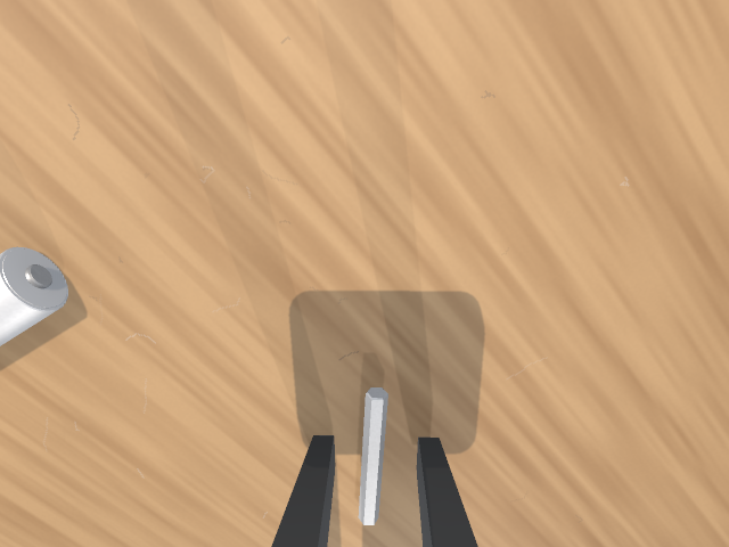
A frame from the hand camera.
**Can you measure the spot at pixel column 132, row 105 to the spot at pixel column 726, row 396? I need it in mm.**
147

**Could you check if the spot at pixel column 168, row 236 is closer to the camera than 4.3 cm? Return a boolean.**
False

